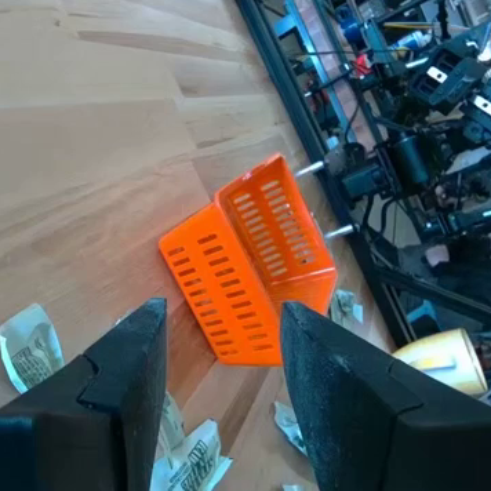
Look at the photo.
Query: Say whether the orange bin at <273, 276> is less than 5 in from the pincer tips. Answer yes or no.
Result: No
